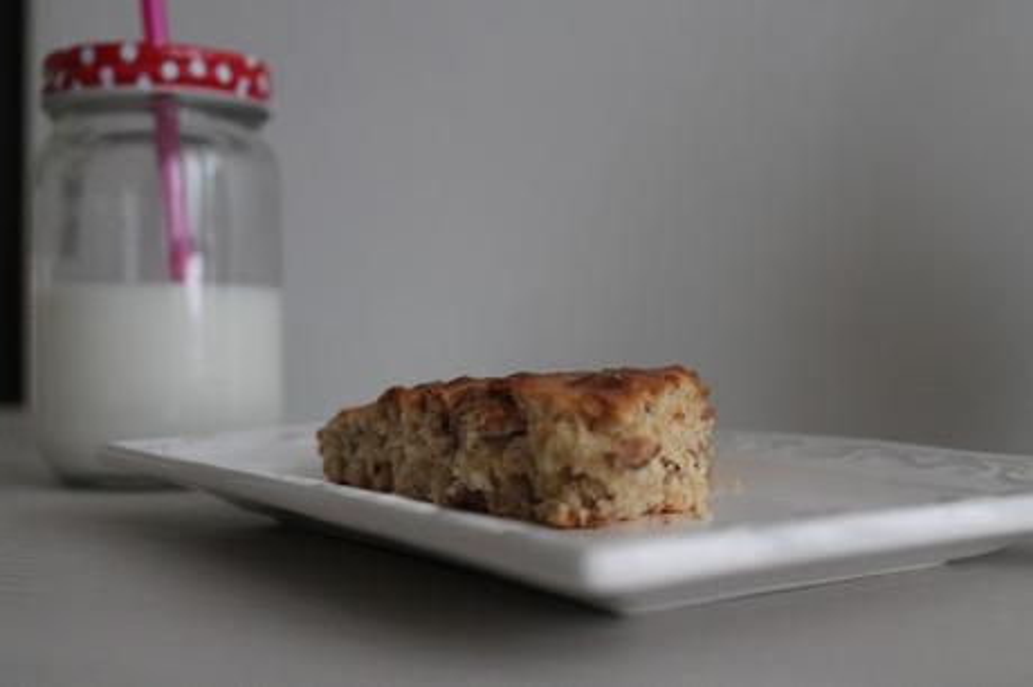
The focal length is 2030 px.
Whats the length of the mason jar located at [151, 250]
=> 135 mm
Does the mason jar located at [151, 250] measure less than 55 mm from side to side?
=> nope
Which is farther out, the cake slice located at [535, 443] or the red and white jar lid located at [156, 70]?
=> the red and white jar lid
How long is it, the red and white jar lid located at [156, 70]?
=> 68 mm
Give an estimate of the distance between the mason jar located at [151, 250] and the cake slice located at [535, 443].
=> 223 mm
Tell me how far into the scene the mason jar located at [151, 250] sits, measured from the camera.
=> 626 mm
